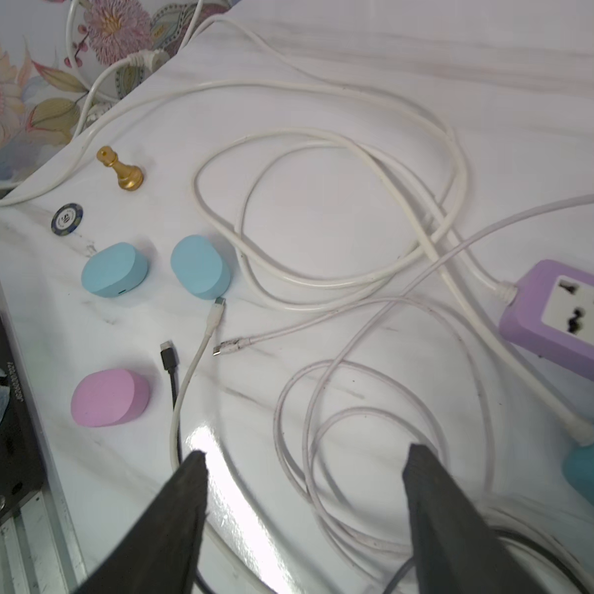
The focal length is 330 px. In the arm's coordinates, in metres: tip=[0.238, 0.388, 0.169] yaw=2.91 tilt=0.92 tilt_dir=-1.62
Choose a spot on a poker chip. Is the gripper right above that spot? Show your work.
Poker chip: pixel (67, 217)
Where the gripper would land: (348, 461)
Gap right in the image ≈ -0.310 m
Gap up in the image ≈ 0.234 m
Image right, in the arm's axes = (cos(yaw), sin(yaw)) = (cos(2.91), sin(2.91)) = (-0.973, 0.230)
Image up, in the arm's axes = (-sin(yaw), cos(yaw)) = (-0.230, -0.973)
Move = gap right × image right + gap up × image up = -0.310 × (-0.973, 0.230) + 0.234 × (-0.230, -0.973) = (0.248, -0.299) m
Target = tip + move = (0.238, 0.388) + (0.248, -0.299) = (0.486, 0.089) m
Length of the move = √(0.248² + (-0.299)²) = 0.388 m
Lined up (within 0.02 m)? 0.388 ≥ 0.02, so no
